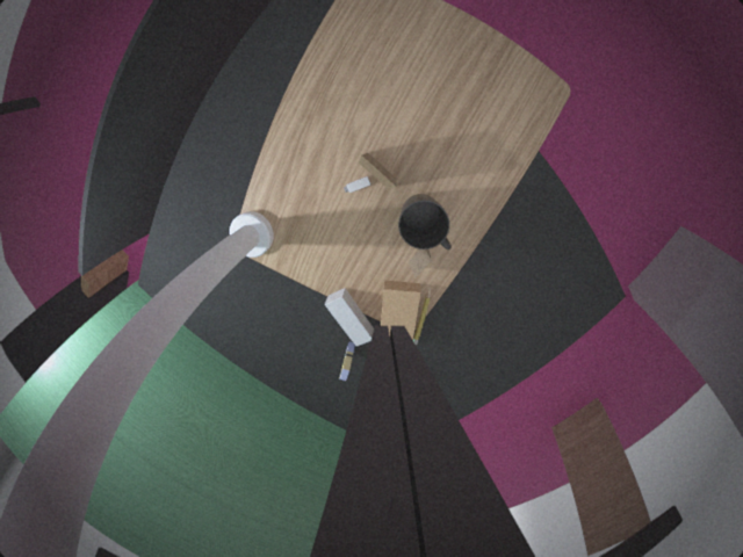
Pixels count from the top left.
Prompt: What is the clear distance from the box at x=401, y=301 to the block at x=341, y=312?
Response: 1.3 cm

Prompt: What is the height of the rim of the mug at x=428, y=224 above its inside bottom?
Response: 7.2 cm

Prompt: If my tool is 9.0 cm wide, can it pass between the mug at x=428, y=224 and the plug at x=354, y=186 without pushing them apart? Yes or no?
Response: no

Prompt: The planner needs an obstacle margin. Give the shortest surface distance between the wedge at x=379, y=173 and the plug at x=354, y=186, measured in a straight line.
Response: 0.6 cm

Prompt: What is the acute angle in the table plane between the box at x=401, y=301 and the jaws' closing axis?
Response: 88 degrees

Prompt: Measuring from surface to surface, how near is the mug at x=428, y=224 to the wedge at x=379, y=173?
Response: 3.3 cm

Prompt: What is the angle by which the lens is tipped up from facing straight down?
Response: 29 degrees

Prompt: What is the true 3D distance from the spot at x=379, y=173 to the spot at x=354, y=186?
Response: 7.8 cm

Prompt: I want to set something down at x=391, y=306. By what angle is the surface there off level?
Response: 0 degrees

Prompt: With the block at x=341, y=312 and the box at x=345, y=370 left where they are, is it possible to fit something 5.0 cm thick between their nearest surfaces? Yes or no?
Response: no

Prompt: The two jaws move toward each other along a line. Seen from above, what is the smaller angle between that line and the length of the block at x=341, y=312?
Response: 59 degrees

